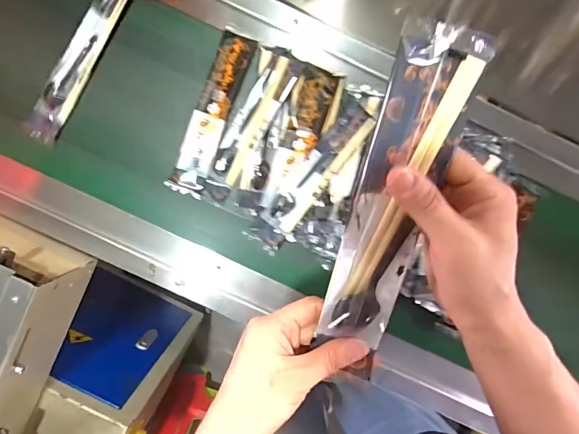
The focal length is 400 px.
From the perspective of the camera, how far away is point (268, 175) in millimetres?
570

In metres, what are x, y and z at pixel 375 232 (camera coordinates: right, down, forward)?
(0.056, 0.010, 0.263)

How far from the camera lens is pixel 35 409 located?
0.648 m

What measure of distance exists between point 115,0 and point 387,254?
539 mm

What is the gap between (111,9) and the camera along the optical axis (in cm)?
56.5

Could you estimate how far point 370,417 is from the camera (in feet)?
1.865

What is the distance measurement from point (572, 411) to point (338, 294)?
172 mm

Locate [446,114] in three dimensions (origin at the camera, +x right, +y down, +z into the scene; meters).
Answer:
(0.090, -0.059, 0.231)

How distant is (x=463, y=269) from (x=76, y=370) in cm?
83.2

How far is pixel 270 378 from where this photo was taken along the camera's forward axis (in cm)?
26.2

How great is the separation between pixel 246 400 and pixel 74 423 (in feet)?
1.822

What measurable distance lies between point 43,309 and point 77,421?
0.252 m

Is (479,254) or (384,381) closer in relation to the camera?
(479,254)

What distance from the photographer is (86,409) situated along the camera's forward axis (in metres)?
0.648

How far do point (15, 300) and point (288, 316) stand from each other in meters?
0.366

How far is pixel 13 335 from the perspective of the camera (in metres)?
0.475

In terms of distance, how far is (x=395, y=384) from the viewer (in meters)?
0.608

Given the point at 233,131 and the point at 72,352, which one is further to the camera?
the point at 72,352

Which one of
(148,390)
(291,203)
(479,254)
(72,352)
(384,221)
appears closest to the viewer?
(479,254)

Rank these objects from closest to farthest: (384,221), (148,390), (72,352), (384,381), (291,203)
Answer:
(384,221)
(291,203)
(384,381)
(148,390)
(72,352)

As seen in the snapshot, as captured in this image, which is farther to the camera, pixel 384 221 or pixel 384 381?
pixel 384 381

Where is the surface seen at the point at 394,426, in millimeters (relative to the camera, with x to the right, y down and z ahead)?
(138, 278, 534)

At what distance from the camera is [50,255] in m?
0.564
